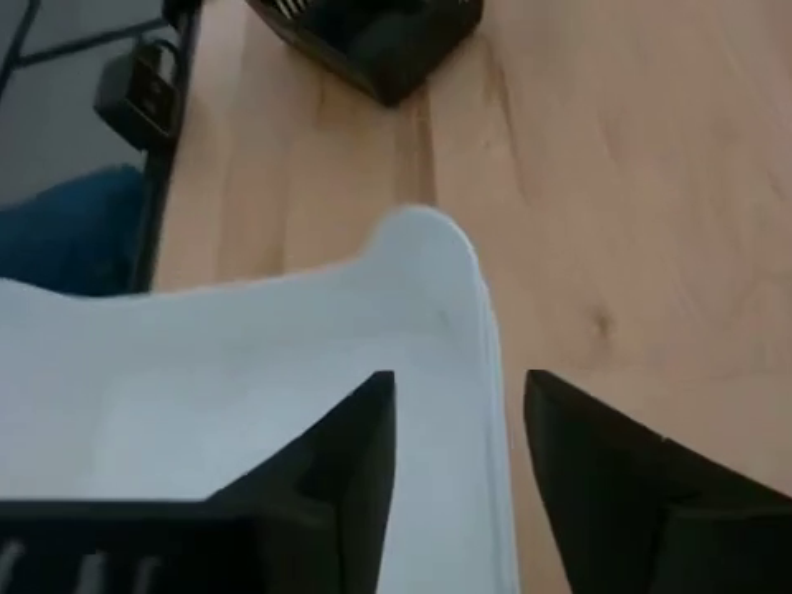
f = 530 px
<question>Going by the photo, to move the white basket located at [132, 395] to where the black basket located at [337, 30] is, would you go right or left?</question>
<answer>Right</answer>
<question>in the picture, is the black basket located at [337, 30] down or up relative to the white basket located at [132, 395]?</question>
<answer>Up</answer>
